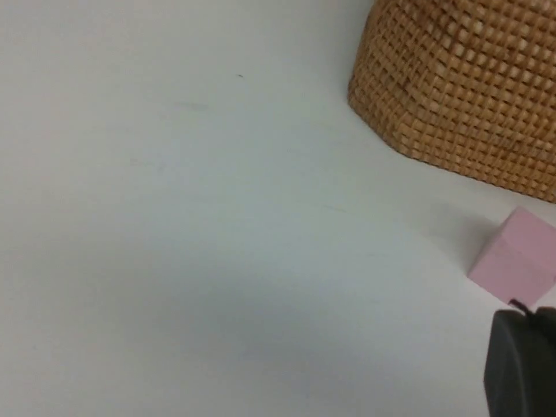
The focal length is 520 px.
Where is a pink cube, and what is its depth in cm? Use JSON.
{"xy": [521, 258], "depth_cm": 25.3}
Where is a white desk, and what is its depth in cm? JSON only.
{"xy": [179, 231], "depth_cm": 24.1}
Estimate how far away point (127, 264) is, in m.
0.22
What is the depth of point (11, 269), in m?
0.20
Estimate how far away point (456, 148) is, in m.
0.33
